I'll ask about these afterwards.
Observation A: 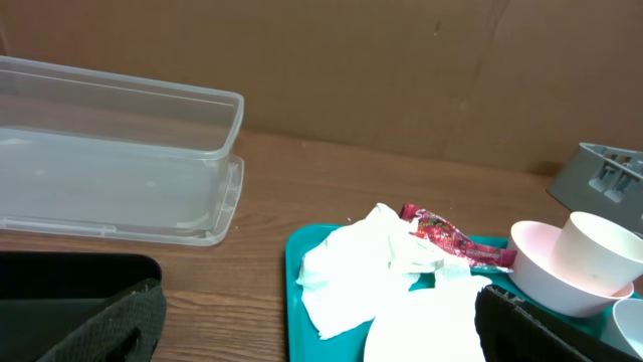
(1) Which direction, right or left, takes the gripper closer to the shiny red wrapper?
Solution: Right.
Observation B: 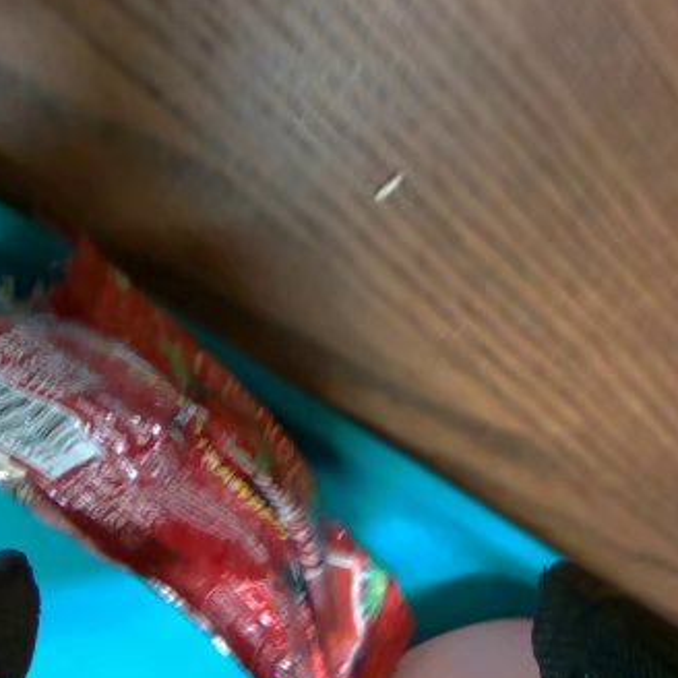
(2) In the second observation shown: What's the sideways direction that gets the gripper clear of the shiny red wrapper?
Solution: Right.
